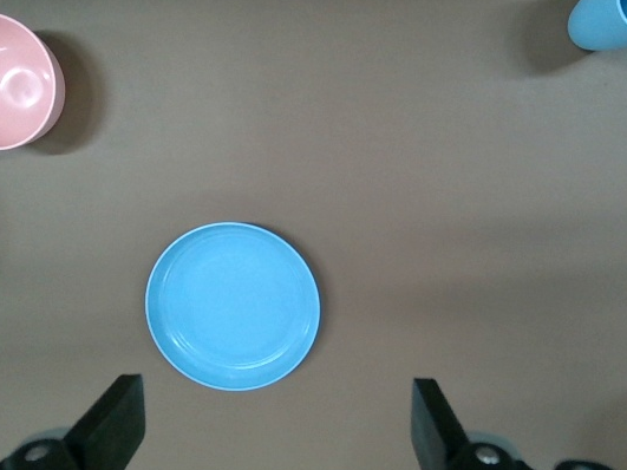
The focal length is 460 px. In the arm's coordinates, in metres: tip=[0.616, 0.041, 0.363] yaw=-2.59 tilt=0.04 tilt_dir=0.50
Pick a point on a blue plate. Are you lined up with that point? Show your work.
Blue plate: at (233, 305)
Spot straight below the gripper: (313, 238)
Gap right in the picture ~ -0.096 m
Gap up in the picture ~ -0.080 m
Picture right, in the arm's axes = (cos(yaw), sin(yaw)) = (cos(-2.59), sin(-2.59)) = (-0.852, -0.524)
Picture up, in the arm's axes = (-sin(yaw), cos(yaw)) = (0.524, -0.852)
Move = gap right * picture right + gap up * picture up = -0.096 * (-0.852, -0.524) + (-0.080) * (0.524, -0.852) = (0.040, 0.118) m
New position = tip + move = (0.616, 0.041) + (0.040, 0.118) = (0.656, 0.159) m
Distance to move = sqrt(0.040**2 + 0.118**2) = 0.125 m
Lined up (within 0.02 m)? 0.125 >= 0.02, so no
